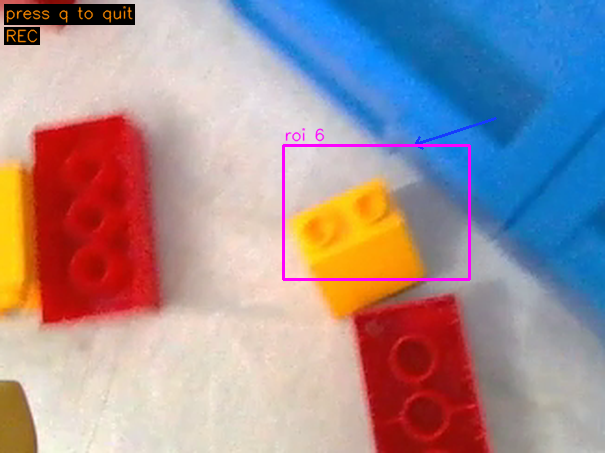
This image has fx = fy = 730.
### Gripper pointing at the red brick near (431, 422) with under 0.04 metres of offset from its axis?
No.

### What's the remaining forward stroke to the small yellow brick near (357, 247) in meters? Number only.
0.111

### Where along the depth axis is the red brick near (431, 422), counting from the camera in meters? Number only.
0.205

